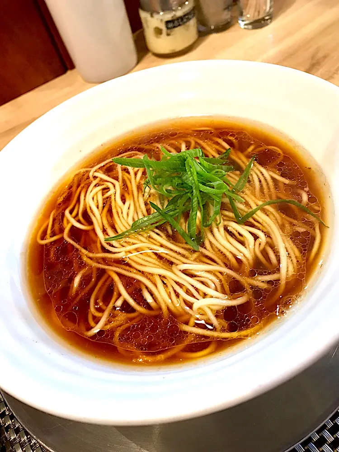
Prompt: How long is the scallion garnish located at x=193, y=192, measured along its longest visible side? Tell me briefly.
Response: Maybe 12.3 centimeters.

